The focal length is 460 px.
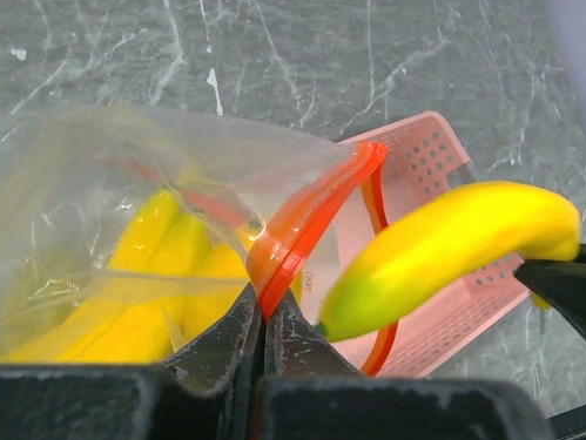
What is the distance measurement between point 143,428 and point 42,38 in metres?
0.486

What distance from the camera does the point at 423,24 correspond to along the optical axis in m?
0.653

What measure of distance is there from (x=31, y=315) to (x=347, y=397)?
0.335 meters

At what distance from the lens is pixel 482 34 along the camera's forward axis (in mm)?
701

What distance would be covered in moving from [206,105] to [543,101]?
0.530 meters

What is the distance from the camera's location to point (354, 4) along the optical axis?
610 mm

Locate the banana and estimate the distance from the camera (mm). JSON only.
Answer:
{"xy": [450, 255], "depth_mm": 173}

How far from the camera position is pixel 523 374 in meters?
0.515

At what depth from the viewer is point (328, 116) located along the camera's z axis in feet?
1.738

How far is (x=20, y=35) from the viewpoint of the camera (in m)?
0.421

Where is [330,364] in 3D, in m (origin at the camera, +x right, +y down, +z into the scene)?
(0.007, 0.028, 0.087)

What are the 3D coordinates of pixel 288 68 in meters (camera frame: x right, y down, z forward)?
(-0.005, -0.173, 0.531)

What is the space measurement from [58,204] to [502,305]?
411 mm

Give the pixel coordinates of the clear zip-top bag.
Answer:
(92, 202)

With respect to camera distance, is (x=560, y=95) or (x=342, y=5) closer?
(x=342, y=5)

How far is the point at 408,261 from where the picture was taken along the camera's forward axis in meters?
0.169

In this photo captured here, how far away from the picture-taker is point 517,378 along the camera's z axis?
0.511 metres

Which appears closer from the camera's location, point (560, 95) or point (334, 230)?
point (334, 230)

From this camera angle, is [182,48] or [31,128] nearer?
[31,128]
